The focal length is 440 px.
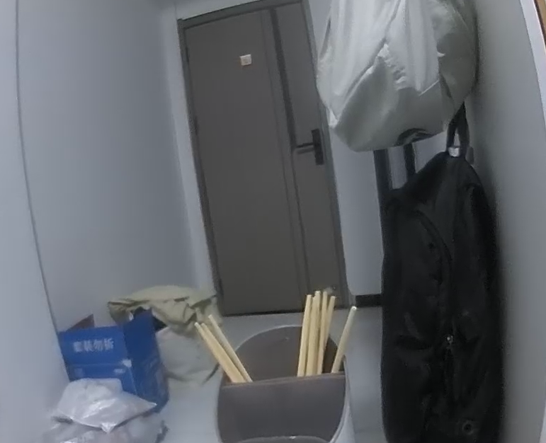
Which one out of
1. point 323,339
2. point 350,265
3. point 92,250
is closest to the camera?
point 323,339

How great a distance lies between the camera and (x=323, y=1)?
2484 millimetres

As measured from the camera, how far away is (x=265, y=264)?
8.788 feet

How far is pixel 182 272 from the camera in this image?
2.50m

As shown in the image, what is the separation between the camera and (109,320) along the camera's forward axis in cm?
172.1

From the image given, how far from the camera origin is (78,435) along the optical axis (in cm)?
109.5

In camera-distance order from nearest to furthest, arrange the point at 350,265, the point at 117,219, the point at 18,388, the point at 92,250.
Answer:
1. the point at 18,388
2. the point at 92,250
3. the point at 117,219
4. the point at 350,265

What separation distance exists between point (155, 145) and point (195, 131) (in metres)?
0.38

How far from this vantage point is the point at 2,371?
1.08 metres

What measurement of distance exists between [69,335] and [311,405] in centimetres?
129.2

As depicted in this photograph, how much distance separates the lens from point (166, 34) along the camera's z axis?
2640mm

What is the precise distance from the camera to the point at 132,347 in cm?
137.3

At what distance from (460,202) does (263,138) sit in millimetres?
2186

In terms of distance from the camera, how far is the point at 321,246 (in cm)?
259.7

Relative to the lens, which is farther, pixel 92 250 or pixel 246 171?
pixel 246 171

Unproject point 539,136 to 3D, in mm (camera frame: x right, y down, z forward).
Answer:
(241, -91, 345)

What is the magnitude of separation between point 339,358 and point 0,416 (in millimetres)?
1195

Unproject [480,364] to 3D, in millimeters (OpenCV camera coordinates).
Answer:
(265, 170, 486)

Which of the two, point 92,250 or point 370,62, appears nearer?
point 370,62

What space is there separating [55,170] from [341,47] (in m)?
1.32

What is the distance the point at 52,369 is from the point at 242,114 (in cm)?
186.2

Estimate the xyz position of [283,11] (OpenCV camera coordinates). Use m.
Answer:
(0.062, -1.348, 2.546)

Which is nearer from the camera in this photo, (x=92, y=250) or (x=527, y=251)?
(x=527, y=251)
